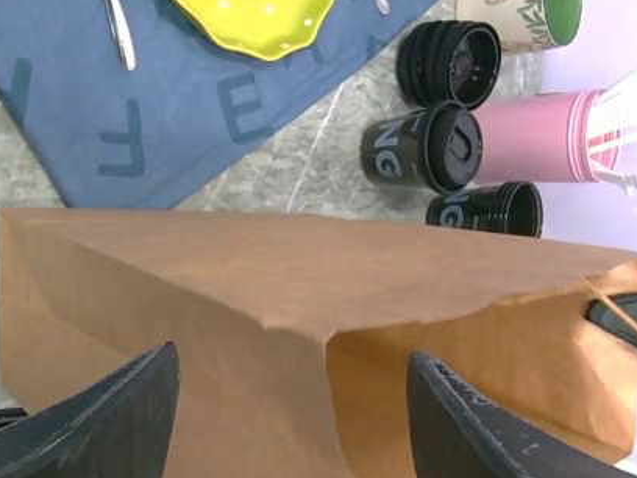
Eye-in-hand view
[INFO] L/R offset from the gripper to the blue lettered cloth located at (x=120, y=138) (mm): left by 139
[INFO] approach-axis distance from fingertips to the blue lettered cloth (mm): 283
